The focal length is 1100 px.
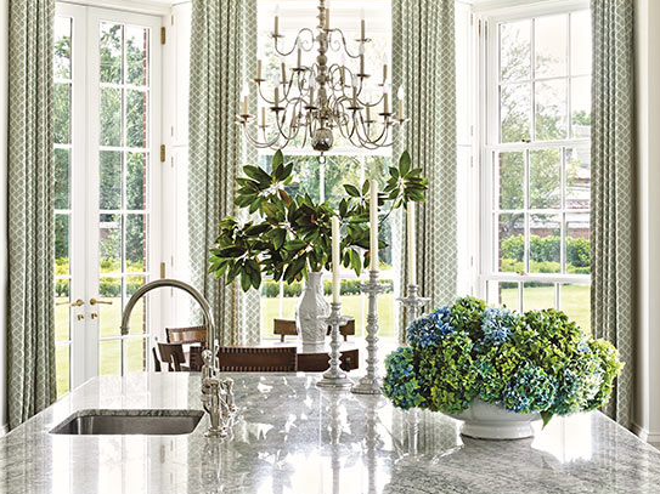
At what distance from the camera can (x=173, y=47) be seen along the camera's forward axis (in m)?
7.08

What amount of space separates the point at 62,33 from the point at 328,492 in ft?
16.9

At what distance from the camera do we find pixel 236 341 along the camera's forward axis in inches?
267

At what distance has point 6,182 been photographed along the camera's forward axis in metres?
6.13

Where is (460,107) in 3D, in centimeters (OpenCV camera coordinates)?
(83, -90, 702)

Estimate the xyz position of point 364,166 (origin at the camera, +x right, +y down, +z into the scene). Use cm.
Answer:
(22, -53, 723)

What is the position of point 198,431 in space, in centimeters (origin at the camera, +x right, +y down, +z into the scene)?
(-32, 45, 270)

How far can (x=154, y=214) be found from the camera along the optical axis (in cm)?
702

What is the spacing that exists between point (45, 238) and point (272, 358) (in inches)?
86.1

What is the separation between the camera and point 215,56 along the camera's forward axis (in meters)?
6.85

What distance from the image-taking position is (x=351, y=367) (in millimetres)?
4934

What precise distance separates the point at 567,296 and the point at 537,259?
11.5 inches

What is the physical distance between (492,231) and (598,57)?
1.35 metres

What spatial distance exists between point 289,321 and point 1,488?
14.1 feet

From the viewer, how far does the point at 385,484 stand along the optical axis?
217 cm

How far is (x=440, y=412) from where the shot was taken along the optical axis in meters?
2.50

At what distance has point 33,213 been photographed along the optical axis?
6271 millimetres

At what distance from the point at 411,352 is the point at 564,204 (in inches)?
174
